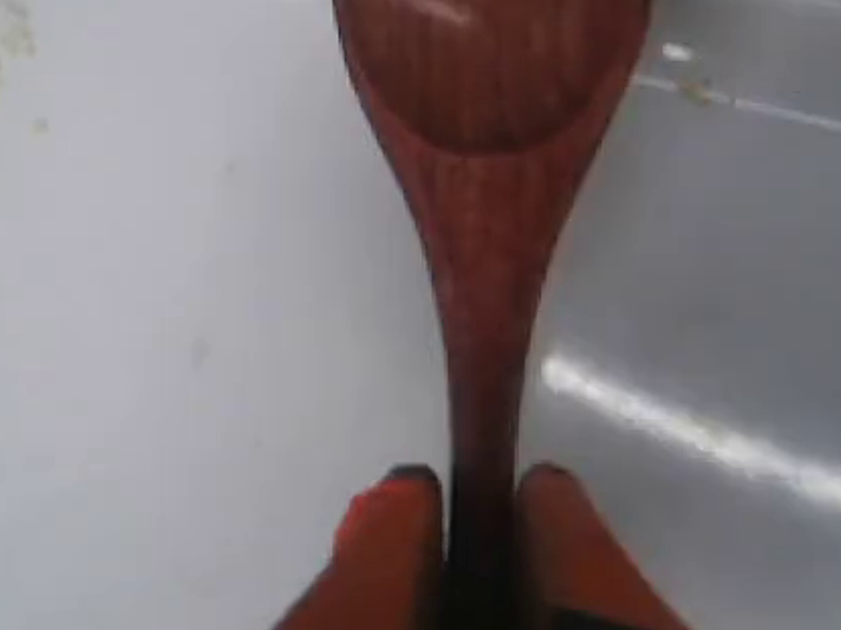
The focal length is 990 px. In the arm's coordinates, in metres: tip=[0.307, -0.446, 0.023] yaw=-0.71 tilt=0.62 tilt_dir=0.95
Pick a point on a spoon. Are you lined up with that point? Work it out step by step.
Spoon: at (493, 15)
Where the gripper would land if lowered straight down: (486, 538)
Offset right in the picture: about 0.002 m
Offset up in the picture: about 0.053 m
Picture right, in the arm's axes = (cos(yaw), sin(yaw)) = (cos(-0.71), sin(-0.71)) = (0.758, -0.652)
Picture up, in the arm's axes = (-sin(yaw), cos(yaw)) = (0.652, 0.758)
Move = offset right * picture right + offset up * picture up = 0.002 * (0.758, -0.652) + 0.053 * (0.652, 0.758) = (0.036, 0.039) m
Target = tip + move = (0.307, -0.446) + (0.036, 0.039) = (0.343, -0.407) m
Length of the move = sqrt(0.036^2 + 0.039^2) = 0.053 m
Lined up (within 0.02 m)? 0.053 >= 0.02, so no
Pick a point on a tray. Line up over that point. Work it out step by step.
Tray: at (132, 339)
Where the gripper would land if lowered straight down: (486, 538)
Offset right in the picture: about -0.055 m
Offset up in the picture: about 0.029 m
Picture right, in the arm's axes = (cos(yaw), sin(yaw)) = (cos(-0.71), sin(-0.71)) = (0.758, -0.652)
Picture up, in the arm's axes = (-sin(yaw), cos(yaw)) = (0.652, 0.758)
Move = offset right * picture right + offset up * picture up = -0.055 * (0.758, -0.652) + 0.029 * (0.652, 0.758) = (-0.023, 0.058) m
Target = tip + move = (0.307, -0.446) + (-0.023, 0.058) = (0.284, -0.388) m
Length of the move = sqrt((-0.023)^2 + 0.058^2) = 0.062 m
Already lined up (within 0.02 m)? 0.062 >= 0.02, so no
